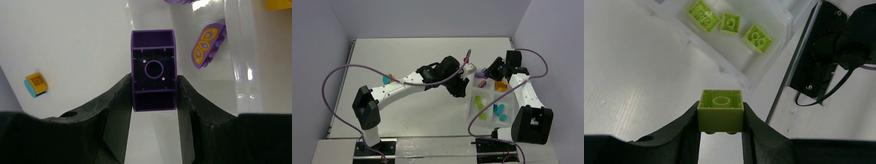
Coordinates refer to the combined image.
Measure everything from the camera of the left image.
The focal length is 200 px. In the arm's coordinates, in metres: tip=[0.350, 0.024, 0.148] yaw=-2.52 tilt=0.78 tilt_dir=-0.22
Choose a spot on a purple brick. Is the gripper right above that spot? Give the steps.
Purple brick: at (154, 88)
Spot straight below the gripper: (155, 79)
Gap right in the image ≈ 0.008 m
Gap up in the image ≈ -0.001 m
Image right, in the arm's axes = (cos(yaw), sin(yaw)) = (cos(-2.52), sin(-2.52)) = (-0.813, -0.582)
Image up, in the arm's axes = (-sin(yaw), cos(yaw)) = (0.582, -0.813)
Move = gap right · image right + gap up · image up = 0.008 · (-0.813, -0.582) + (-0.001) · (0.582, -0.813) = (-0.007, -0.004) m
New position = tip + move = (0.350, 0.024) + (-0.007, -0.004) = (0.343, 0.020) m
Distance to move = √((-0.007)² + (-0.004)²) = 0.008 m
Lined up (within 0.02 m)? 0.008 < 0.02, so yes
